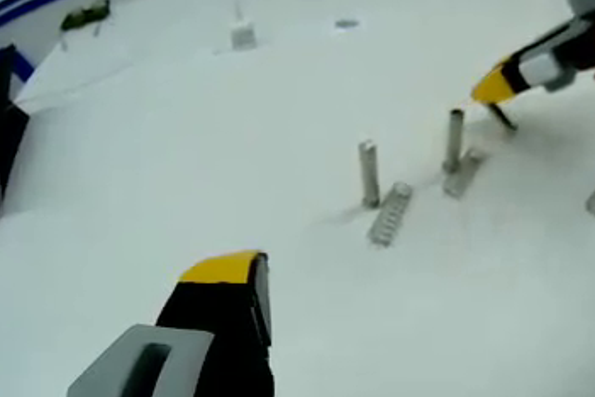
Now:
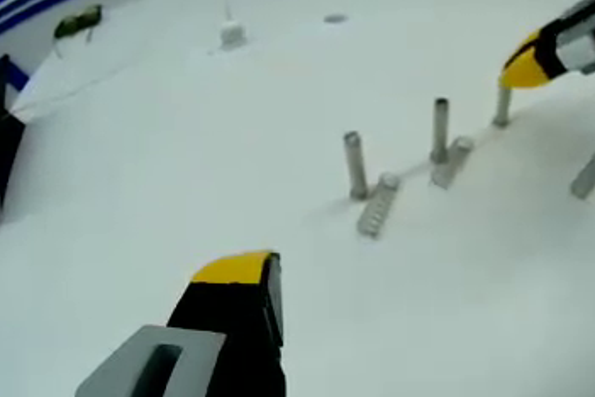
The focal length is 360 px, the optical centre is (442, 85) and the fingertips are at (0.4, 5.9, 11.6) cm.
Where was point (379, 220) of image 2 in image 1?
[392, 229]
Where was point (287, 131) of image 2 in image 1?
[297, 136]
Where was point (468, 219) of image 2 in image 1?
[479, 230]
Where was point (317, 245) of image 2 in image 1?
[326, 251]
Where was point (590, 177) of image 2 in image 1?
out of view
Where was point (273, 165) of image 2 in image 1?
[282, 170]
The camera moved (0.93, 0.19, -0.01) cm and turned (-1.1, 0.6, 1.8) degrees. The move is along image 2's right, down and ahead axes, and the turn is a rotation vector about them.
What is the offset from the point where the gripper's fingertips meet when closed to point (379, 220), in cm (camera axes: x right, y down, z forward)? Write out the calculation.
In image 1: (392, 229)
Lens distortion: small
With the camera's turn undone = (392, 229) rotated by (1.1, -0.6, -1.8) degrees = (393, 223)
Disparity in x = 393 - 379 = 14 px
Pixels from centre = 393 - 442 = -49 px
Depth = (focal length * move right - pixels from centre * move ahead) / disparity = (360 * 0.93 - (-49) * (-0.01)) / 14 = (334.8 - 0.49) / 14 = 334.31 / 14 = 23.9 cm
Right of the camera ≈ -4.5 cm
Down from the camera ≈ 9.6 cm
Offset = (right, down, depth) - fingertips = (-4.5, 9.6, 23.9) - (0.4, 5.9, 11.6) = (-4.9, 3.7, 12.3) cm
Between the fingers? no
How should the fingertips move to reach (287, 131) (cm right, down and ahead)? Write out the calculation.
In image 1: (297, 136)
Lens distortion: small
With the camera's turn undone = (297, 136) rotated by (1.1, -0.6, -1.8) degrees = (295, 134)
Disparity in x = 295 - 287 = 8 px, too small to triangulate
Depth by eye ≈ 32.5 cm
Right of the camera ≈ -15.1 cm
Down from the camera ≈ 4.5 cm
Offset = (right, down, depth) - fingertips = (-15.1, 4.5, 32.5) - (0.4, 5.9, 11.6) = (-15.5, -1.4, 20.9) cm
Between the fingers? no
